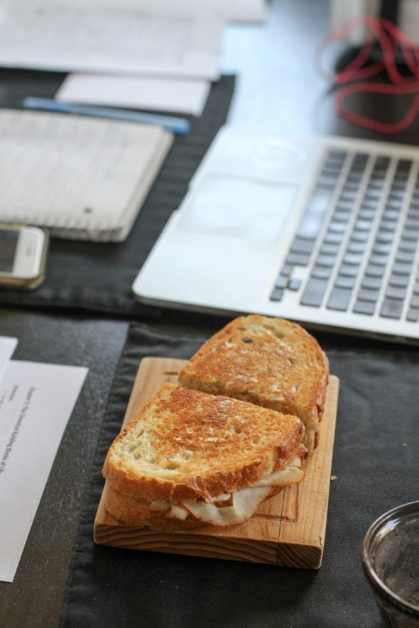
Q1. What's the depth to the laptop trackpad, in mm? Roughly is fine. Use a full sentence.
A1. From where the picture was taken, the laptop trackpad is about 913 mm away.

Q2. Which has the lower depth value, pixel (407, 125) or the sandwich half located at (199, 460)? Use a full sentence.
A2. Comparing pixel (407, 125) with the sandwich half located at (199, 460), the nearer to the camera is the sandwich half located at (199, 460).

Q3. depth from camera for the white paper sheet located at (136, 92)
(Unit: mm) Roughly is fine. Use a full sentence.
A3. The distance between the lens and the white paper sheet located at (136, 92) is 1107 mm.

Q4. Say which is nearer to the lens: the blue pen or the wooden cutting board. Use a full sentence.
A4. Weighing the blue pen against the wooden cutting board for camera distance, the nearer is the wooden cutting board.

Q5. Figure out whether pixel (72, 161) or pixel (214, 397) is nearer the camera. Use a full sentence.
A5. Of pixel (72, 161) and pixel (214, 397), the one nearer the lens is pixel (214, 397).

Q6. Depth to pixel (120, 212), please. (Unit: mm) Roughly is fine. Use a full sentence.
A6. The estimated depth of pixel (120, 212) from the camera is 910 mm.

